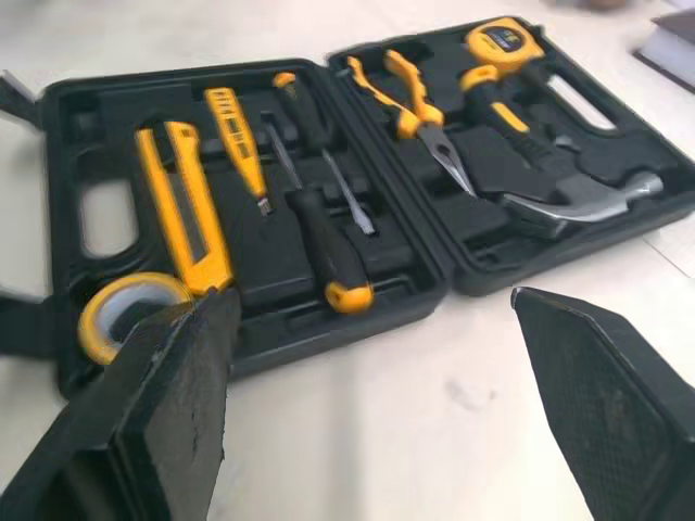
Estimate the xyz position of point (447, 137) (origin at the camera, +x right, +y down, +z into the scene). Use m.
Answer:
(0.070, -0.087, 0.297)

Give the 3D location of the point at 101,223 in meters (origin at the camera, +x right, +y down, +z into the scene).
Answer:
(-0.140, -0.022, 0.241)

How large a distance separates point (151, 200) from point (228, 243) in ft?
0.18

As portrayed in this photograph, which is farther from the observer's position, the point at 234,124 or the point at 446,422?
the point at 234,124

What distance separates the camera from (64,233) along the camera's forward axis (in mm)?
216

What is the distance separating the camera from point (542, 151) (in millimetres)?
297

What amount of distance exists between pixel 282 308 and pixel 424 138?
158mm

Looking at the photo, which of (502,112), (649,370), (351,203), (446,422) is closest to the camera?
(649,370)

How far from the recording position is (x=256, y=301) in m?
0.21

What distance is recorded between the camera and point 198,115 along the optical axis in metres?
0.28

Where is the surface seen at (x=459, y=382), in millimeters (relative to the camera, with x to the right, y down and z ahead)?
(57, 61, 215)

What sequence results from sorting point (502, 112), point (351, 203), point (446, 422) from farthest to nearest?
point (502, 112) → point (351, 203) → point (446, 422)

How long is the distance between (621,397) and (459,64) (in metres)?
0.34

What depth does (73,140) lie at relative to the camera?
267 mm

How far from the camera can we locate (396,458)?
0.19m

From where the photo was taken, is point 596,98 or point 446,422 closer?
point 446,422

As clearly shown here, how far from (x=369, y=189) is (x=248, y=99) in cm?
11.9

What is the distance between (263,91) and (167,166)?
0.10 m

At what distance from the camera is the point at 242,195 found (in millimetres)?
248

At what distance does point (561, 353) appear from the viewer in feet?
0.26

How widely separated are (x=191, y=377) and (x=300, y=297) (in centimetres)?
15.0

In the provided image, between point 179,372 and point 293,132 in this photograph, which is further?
point 293,132

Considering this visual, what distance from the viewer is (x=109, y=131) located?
0.27 meters
